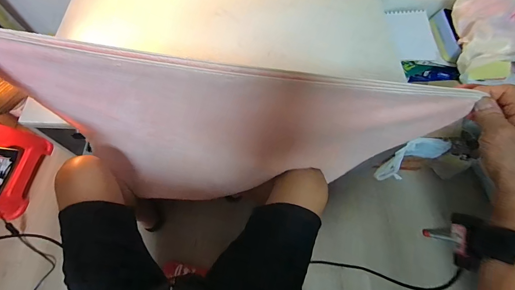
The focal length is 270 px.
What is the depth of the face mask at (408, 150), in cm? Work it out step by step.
Edges: (376, 179), (444, 139)
Actual size ~ 25.5 cm
Size in pixels = sqrt((444 - 376)**2 + (179 - 139)**2) = 79 px
Distance = focal length * actual size / size in pixels = 270 * 25.5 / 79 = 87.2 cm
